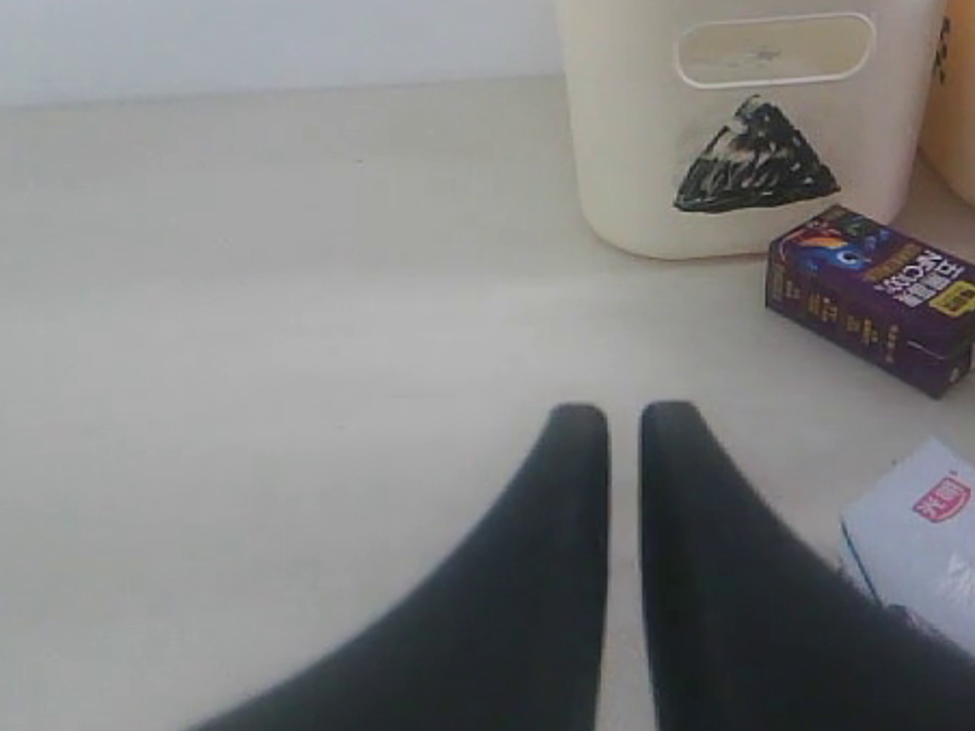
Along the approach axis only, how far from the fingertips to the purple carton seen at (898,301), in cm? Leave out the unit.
26.4
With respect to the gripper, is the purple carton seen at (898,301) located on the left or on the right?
right
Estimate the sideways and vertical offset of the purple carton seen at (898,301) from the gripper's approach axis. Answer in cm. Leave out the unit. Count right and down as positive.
[10.0, 9.2]
